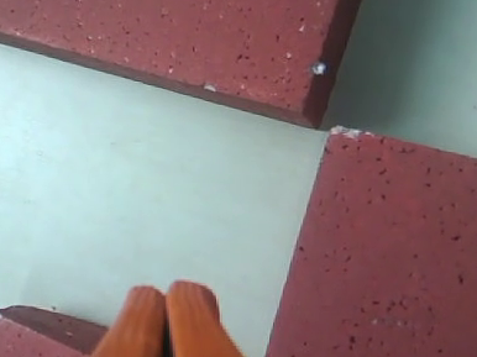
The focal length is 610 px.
<question>Which gripper-frame move puts the fingers right at the askew brick near (224, 1)?</question>
<answer>2.4 cm to the right, then 4.9 cm up, then 15.8 cm forward.</answer>
